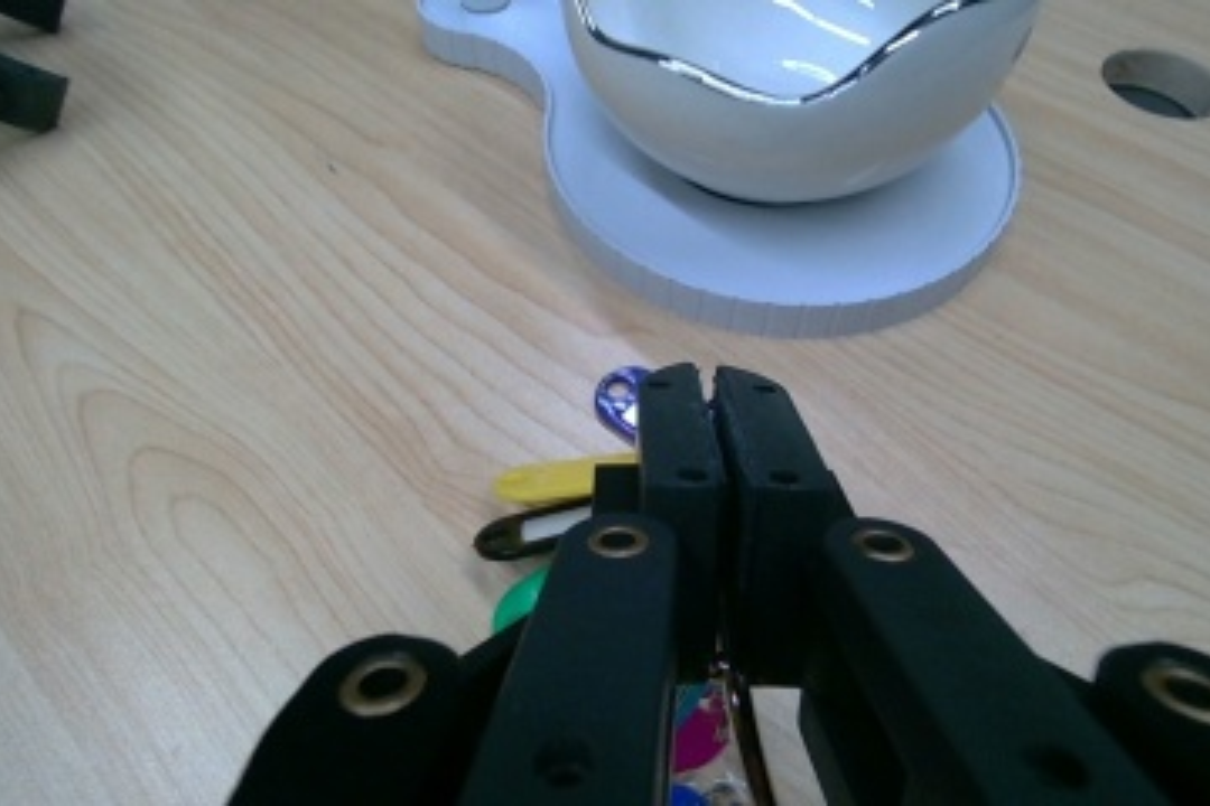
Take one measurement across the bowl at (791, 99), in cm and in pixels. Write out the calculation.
Actual size: about 10.6 cm
Edge pixels: (599, 102), (989, 102)
Apparent size = 989 - 599 = 390 px
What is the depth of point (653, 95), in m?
0.192
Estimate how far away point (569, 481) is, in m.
0.186
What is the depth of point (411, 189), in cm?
26.4
